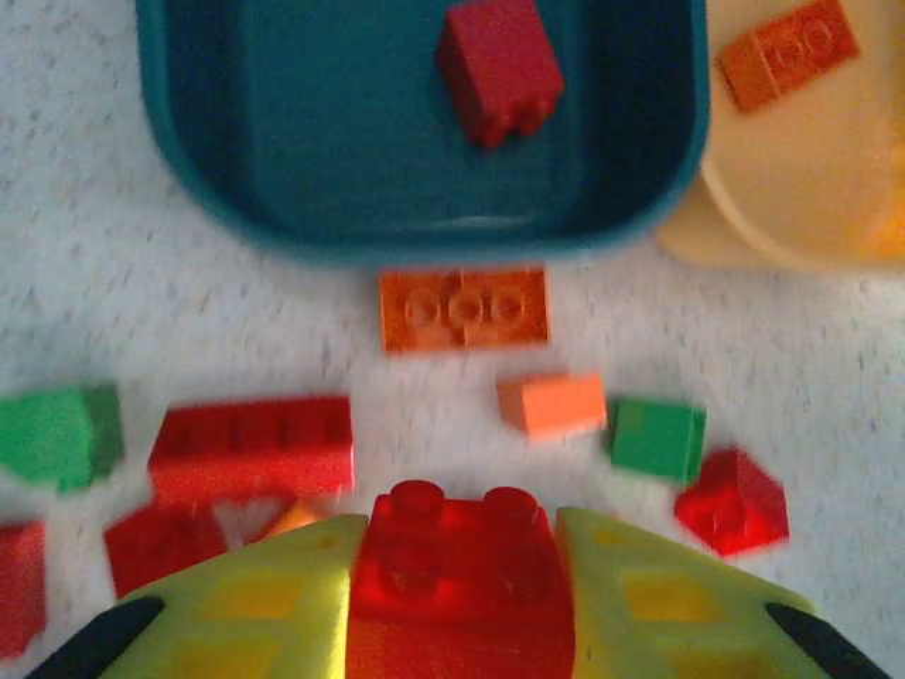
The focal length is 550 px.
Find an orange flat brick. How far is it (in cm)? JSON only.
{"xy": [464, 309], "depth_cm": 20.4}
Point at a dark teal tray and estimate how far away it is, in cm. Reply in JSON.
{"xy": [283, 212], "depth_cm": 20.9}
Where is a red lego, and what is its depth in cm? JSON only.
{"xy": [460, 594], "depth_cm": 6.3}
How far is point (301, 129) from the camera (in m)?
0.210
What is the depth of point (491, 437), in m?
0.226
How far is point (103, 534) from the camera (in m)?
0.189
